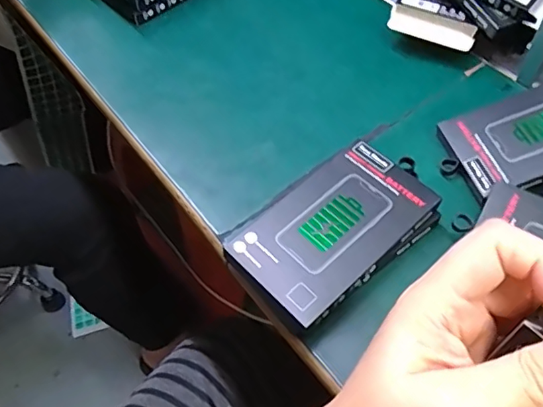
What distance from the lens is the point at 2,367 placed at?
1.050 metres

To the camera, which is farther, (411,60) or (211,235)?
(411,60)

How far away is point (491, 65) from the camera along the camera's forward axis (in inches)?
18.28

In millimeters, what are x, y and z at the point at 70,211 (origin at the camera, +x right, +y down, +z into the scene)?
(-282, 11, 738)

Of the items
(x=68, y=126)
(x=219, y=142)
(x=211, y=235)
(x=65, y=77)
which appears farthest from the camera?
(x=68, y=126)

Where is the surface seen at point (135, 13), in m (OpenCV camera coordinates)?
(-0.134, -0.188, 0.515)

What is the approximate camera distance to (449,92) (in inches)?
17.67

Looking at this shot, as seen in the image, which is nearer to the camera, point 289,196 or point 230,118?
point 289,196

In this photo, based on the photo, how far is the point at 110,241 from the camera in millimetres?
759

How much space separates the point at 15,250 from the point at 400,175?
0.595 metres

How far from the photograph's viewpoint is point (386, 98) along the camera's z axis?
0.449 metres

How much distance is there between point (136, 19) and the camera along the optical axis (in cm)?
52.1

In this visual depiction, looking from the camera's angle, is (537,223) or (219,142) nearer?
(537,223)

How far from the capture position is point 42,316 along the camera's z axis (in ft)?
3.633

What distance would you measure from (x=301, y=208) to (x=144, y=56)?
0.812ft

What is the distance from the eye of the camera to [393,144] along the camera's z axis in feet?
1.356

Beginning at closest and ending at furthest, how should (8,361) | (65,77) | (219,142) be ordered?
(219,142), (65,77), (8,361)

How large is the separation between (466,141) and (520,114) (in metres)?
0.046

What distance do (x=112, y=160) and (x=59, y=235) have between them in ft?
0.686

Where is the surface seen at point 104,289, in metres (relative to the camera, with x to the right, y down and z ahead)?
(-0.250, 0.128, 0.789)

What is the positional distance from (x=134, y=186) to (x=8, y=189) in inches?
8.99

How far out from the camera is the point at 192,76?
47.4 cm

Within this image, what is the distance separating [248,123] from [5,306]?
900mm
